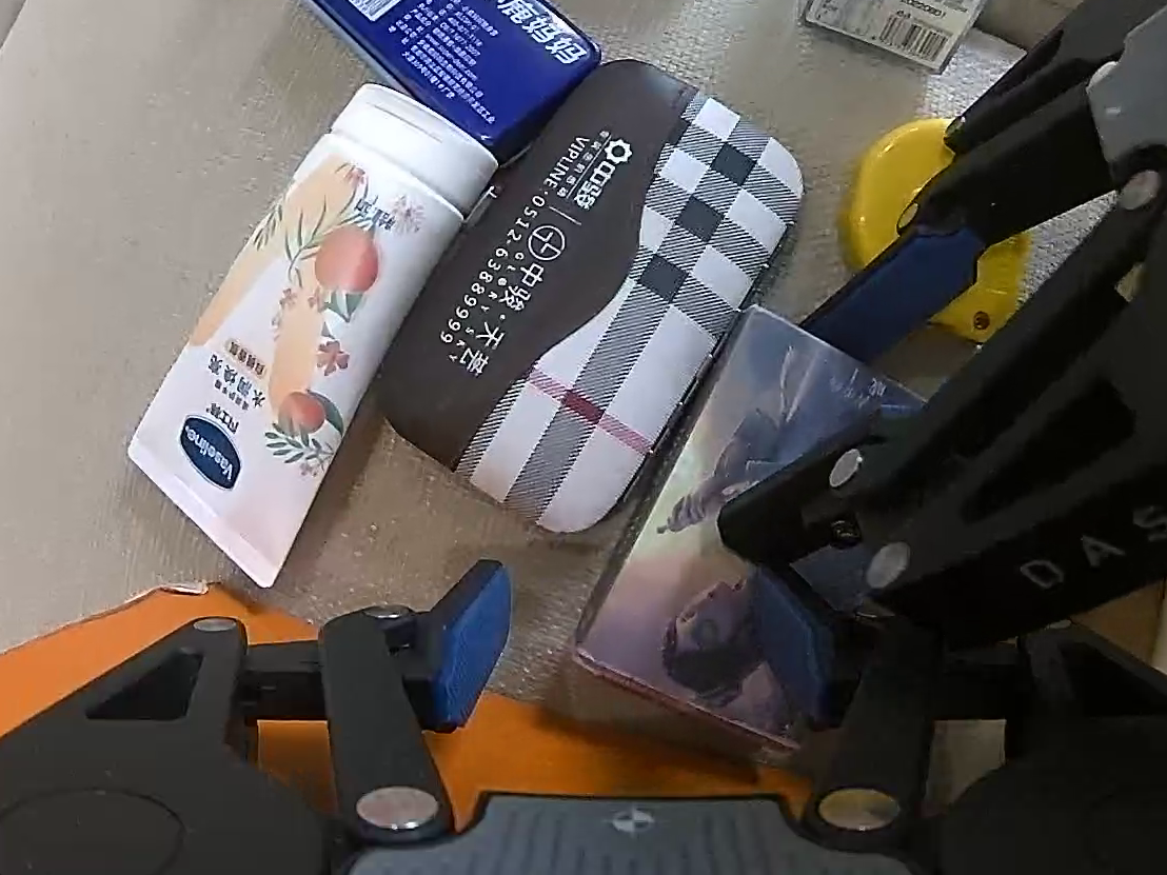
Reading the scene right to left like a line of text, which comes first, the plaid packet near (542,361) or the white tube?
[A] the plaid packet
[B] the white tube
[A] the plaid packet
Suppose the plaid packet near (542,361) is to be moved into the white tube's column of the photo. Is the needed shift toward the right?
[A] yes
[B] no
[B] no
